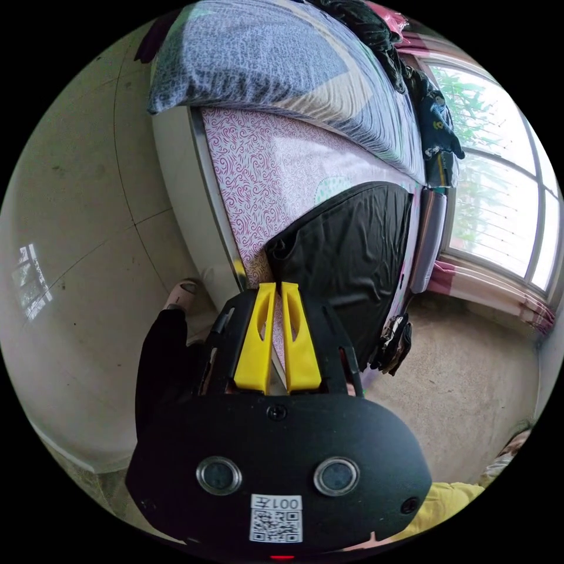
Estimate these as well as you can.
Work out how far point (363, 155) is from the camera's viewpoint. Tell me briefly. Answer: Looks like 25.9cm.
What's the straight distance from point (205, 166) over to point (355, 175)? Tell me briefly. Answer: About 27.0cm.
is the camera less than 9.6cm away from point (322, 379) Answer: Yes.
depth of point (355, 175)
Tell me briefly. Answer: Roughly 25.6cm from the viewpoint.
